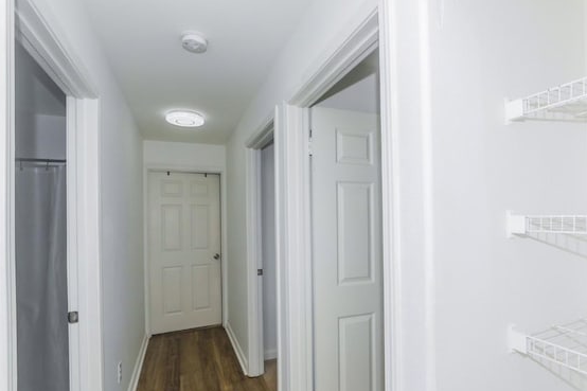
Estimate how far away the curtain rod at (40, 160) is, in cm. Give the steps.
Edge pixels: (15, 159), (66, 161)
True size ≈ 21.3 cm
Apparent size = sqrt((66 - 15)^2 + (161 - 159)^2) = 51 px
Focal length ≈ 320 px
Depth = focal length * true size / apparent size = 320 * 21.3 / 51 = 133.6 cm
